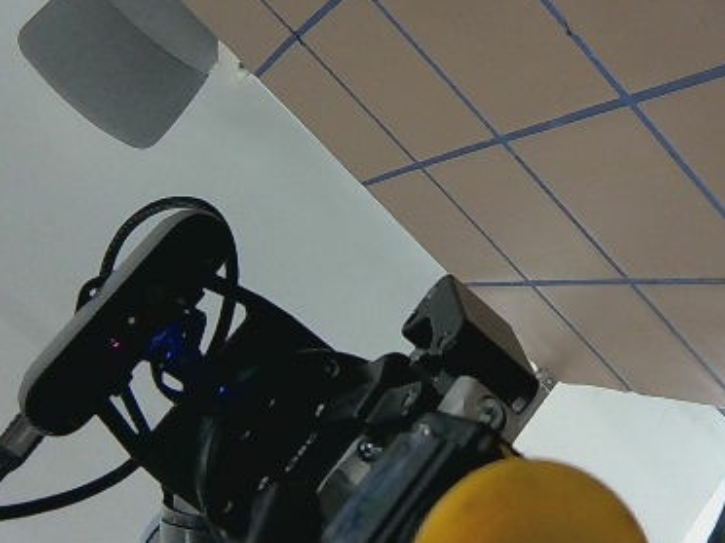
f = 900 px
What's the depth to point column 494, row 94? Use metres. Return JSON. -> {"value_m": 0.950}
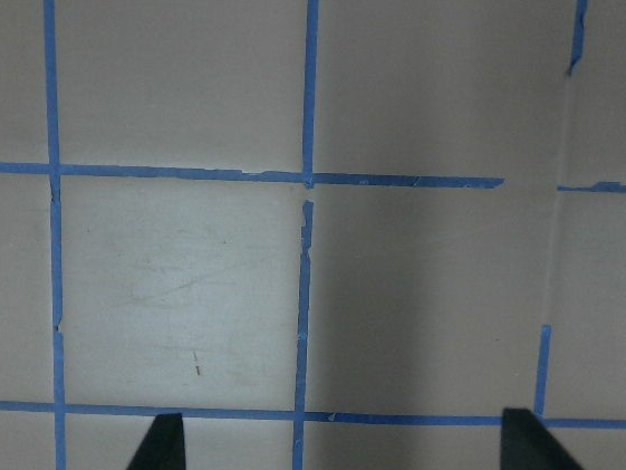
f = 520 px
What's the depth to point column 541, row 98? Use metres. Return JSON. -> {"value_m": 0.487}
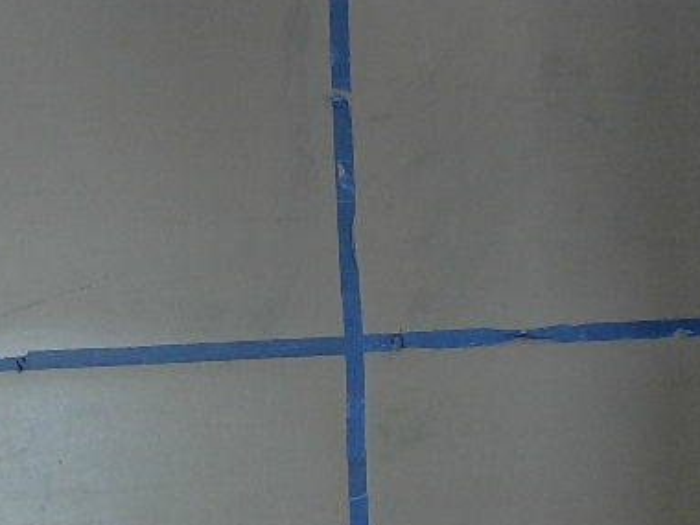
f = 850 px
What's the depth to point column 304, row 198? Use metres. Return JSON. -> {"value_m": 0.456}
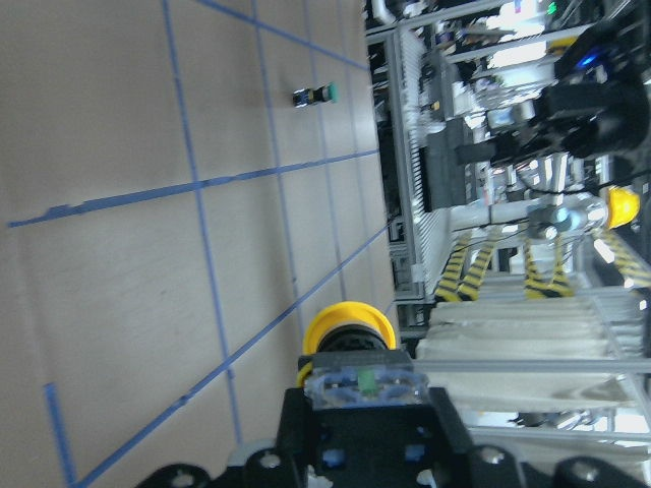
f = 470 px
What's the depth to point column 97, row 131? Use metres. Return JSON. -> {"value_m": 0.537}
